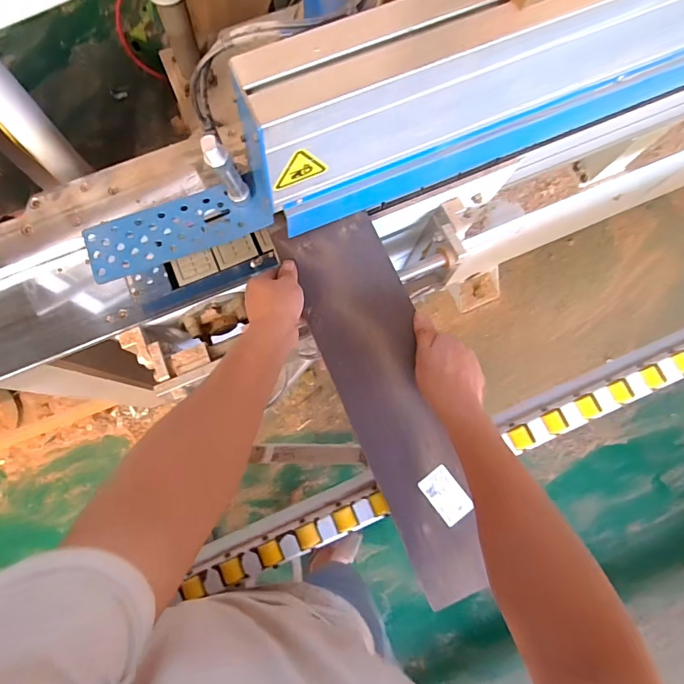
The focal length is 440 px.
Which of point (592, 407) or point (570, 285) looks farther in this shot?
point (570, 285)

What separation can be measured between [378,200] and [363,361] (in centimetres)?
23.2

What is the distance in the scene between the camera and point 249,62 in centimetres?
38.7

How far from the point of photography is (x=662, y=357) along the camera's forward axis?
62.4cm

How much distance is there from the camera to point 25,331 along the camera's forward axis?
55.9 centimetres

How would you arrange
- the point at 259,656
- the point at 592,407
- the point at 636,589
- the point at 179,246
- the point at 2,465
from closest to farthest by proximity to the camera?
the point at 259,656 < the point at 179,246 < the point at 592,407 < the point at 2,465 < the point at 636,589

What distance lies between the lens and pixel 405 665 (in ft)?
4.361

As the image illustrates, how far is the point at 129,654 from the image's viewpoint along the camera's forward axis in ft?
0.797

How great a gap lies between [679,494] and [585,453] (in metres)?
0.266

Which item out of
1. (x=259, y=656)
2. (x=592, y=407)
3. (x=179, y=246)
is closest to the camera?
(x=259, y=656)

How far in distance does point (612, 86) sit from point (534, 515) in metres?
0.559

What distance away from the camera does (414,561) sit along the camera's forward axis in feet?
1.752

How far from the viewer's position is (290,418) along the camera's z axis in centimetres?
141.4

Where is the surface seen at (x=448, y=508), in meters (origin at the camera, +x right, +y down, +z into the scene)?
(0.124, 0.198, 0.541)

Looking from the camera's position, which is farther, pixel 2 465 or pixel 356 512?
pixel 2 465

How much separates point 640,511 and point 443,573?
1.280m

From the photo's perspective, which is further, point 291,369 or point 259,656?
point 291,369

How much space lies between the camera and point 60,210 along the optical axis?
57.9 centimetres

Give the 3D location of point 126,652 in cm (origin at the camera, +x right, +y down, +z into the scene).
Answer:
(-12.1, 17.3, 24.1)

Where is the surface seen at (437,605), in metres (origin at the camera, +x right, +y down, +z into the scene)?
(0.106, 0.301, 0.522)

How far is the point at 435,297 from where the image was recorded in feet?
4.859

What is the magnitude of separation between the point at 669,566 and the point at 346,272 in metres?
1.508

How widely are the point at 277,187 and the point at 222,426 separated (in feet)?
0.861
